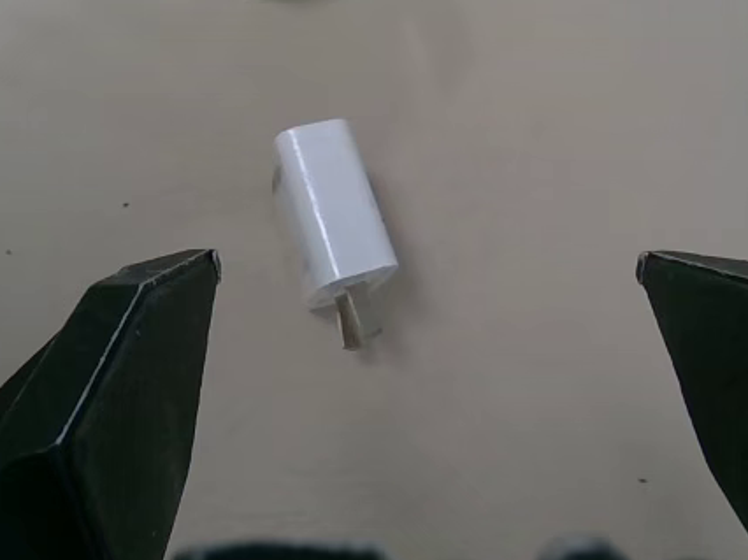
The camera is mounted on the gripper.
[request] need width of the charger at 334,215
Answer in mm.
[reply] 28 millimetres
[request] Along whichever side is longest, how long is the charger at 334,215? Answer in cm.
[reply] 6.6 centimetres
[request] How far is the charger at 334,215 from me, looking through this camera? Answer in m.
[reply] 0.195 metres
